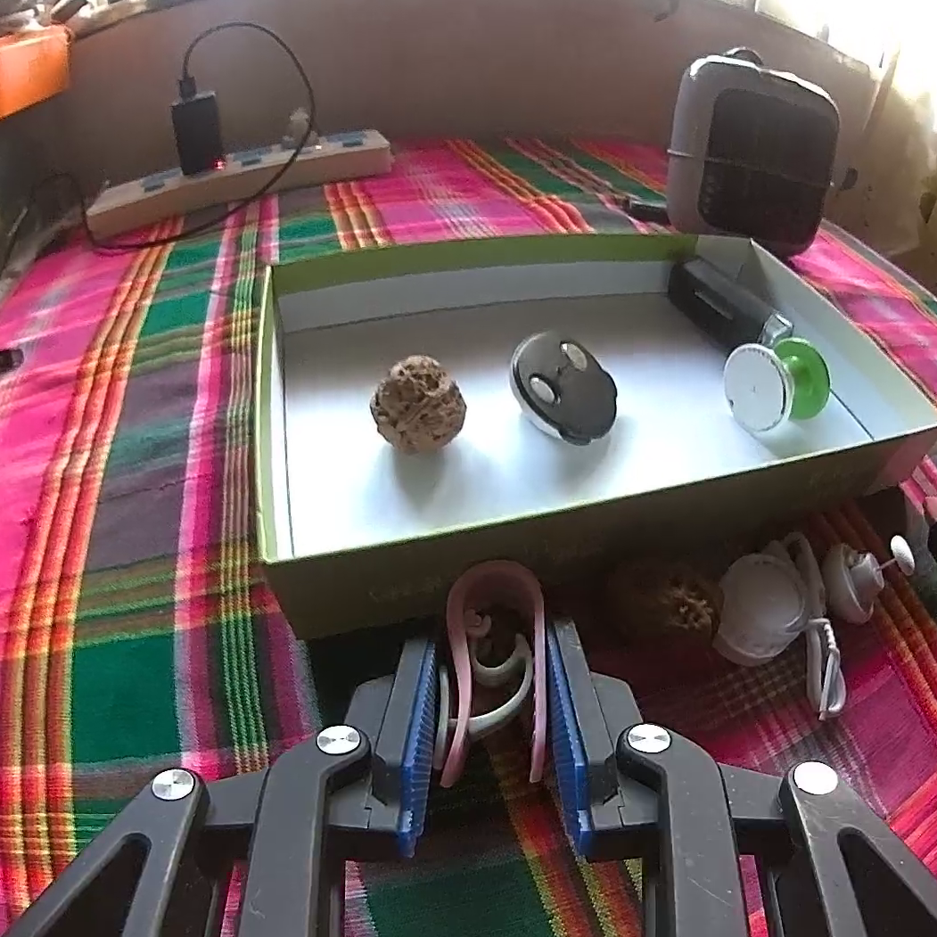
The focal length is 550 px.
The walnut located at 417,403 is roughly 1 inch across.
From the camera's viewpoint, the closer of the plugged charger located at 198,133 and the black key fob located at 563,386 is the black key fob.
